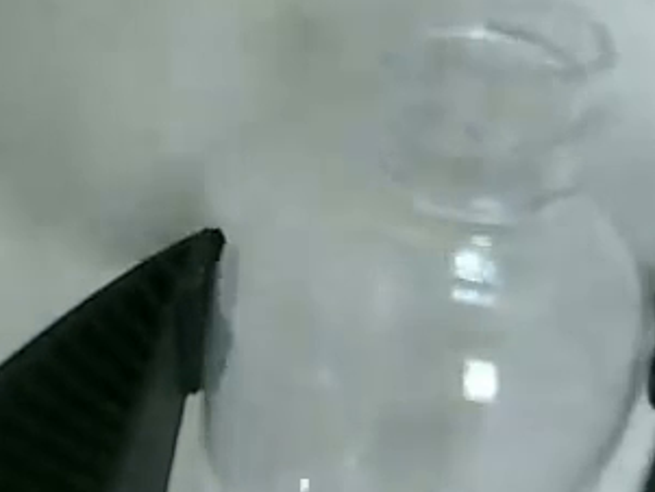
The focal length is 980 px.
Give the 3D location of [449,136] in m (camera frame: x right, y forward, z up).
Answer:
(0.015, 0.122, 0.014)

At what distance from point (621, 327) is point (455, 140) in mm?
35

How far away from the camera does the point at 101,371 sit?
105 millimetres

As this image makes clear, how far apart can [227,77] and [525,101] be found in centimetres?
3.7

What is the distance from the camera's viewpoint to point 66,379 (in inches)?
4.08

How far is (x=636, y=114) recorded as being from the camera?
11.8cm

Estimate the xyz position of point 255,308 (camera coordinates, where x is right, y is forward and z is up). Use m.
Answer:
(-0.010, 0.133, -0.008)

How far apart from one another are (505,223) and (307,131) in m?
0.03

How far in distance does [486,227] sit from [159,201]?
0.04m

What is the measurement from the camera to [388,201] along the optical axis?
12.5 centimetres

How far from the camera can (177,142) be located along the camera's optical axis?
0.411 feet

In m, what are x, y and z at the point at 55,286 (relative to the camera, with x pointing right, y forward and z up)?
(-0.039, 0.139, -0.006)

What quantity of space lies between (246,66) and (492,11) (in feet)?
0.10

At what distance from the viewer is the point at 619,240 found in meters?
0.13

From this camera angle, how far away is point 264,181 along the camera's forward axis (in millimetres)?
126

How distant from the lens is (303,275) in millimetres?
130

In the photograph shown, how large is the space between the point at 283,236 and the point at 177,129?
0.064 ft

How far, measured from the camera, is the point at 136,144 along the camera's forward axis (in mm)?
126
